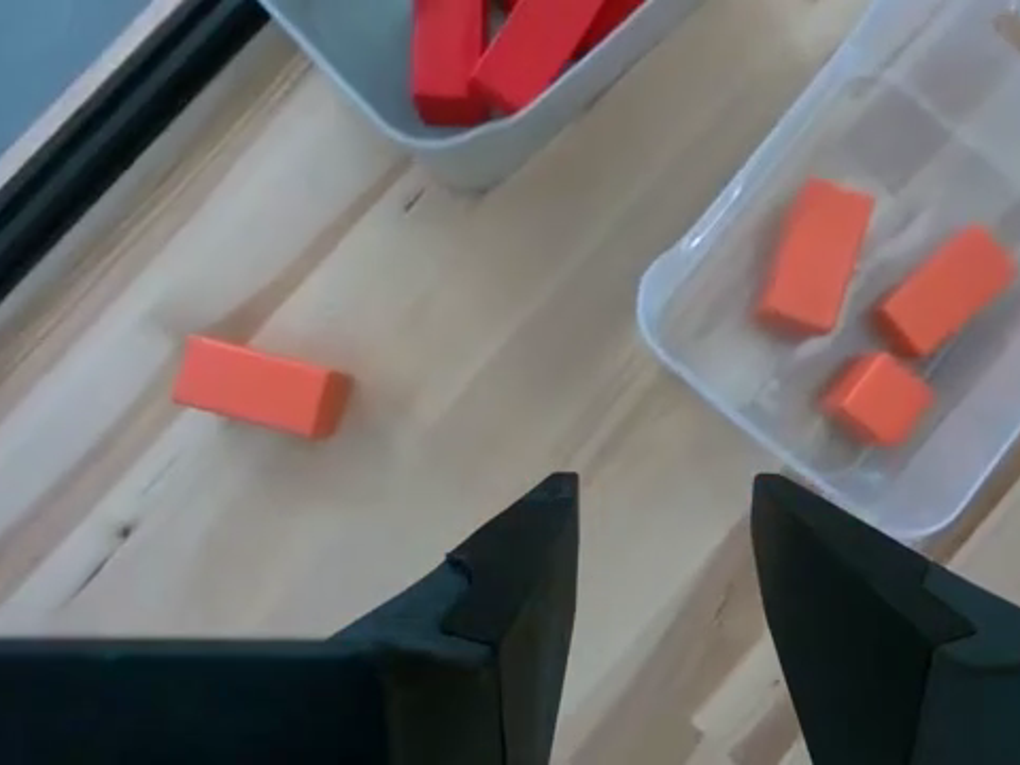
The physical width of the orange-red block at x=253, y=385 comes out to 1.1 inches.
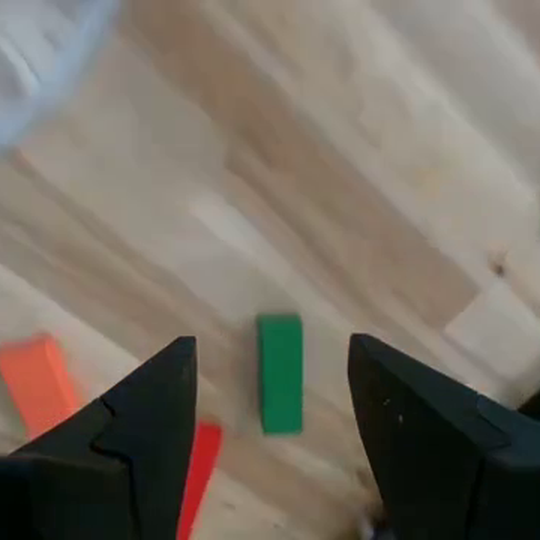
The physical width of the green block at x=278, y=327 comes out to 1.0 inches.
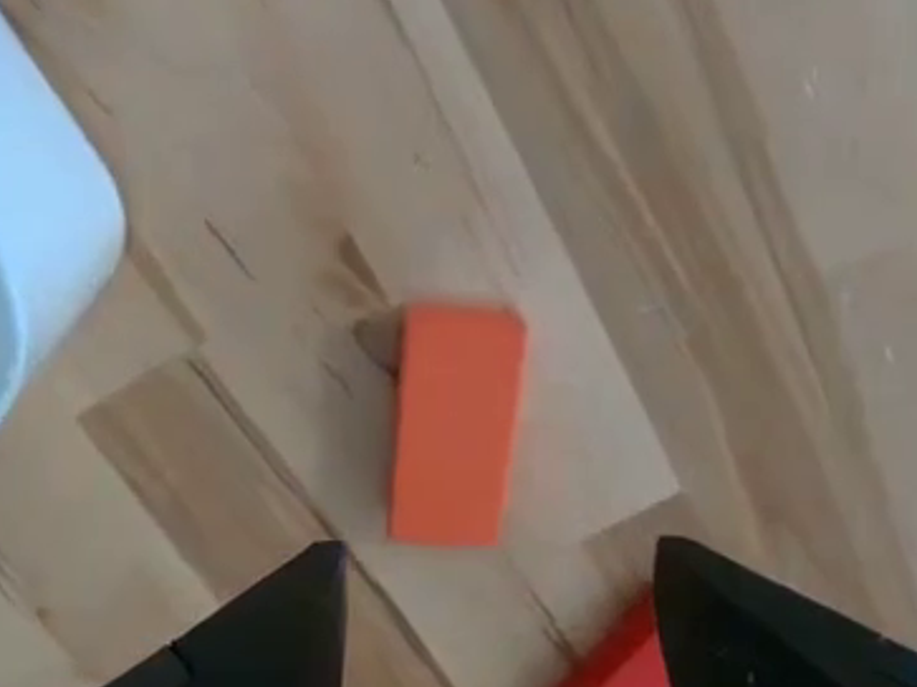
The physical width of the orange block at x=463, y=342 comes out to 1.1 inches.
